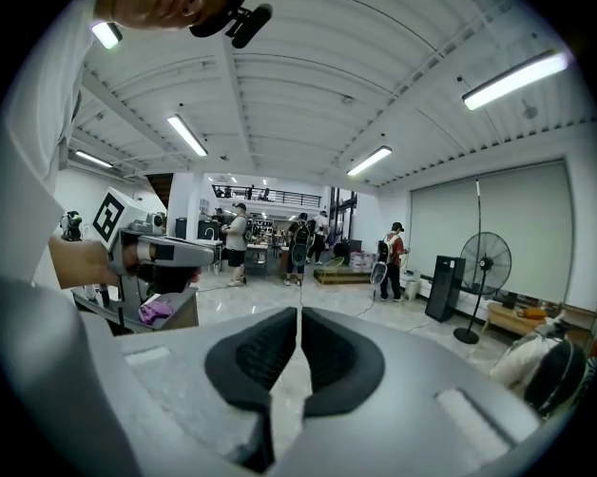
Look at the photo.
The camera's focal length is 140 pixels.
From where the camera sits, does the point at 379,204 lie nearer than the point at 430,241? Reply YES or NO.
NO
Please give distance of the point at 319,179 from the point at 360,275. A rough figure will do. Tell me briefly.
Roughly 3.0m in a straight line.
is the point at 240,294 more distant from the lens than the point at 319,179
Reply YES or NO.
NO
